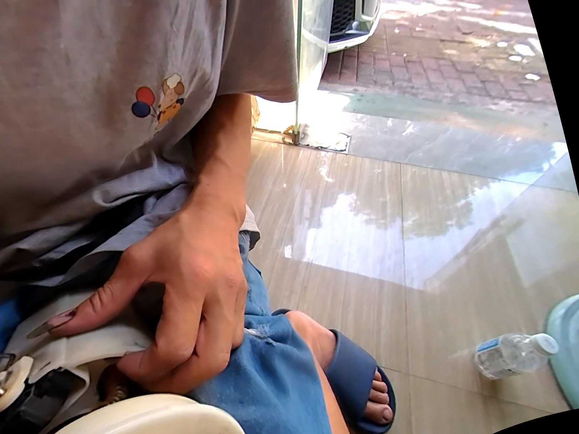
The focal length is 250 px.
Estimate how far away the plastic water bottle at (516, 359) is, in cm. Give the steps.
Endpoints: (474, 363), (558, 344)
Physical size ≈ 15.3 cm
Size in the image = √((558 - 474)² + (363 - 344)²) = 86 px
Distance from the camera = focal length × physical size / size in the image = 250 × 15.3 / 86 = 44.5 cm
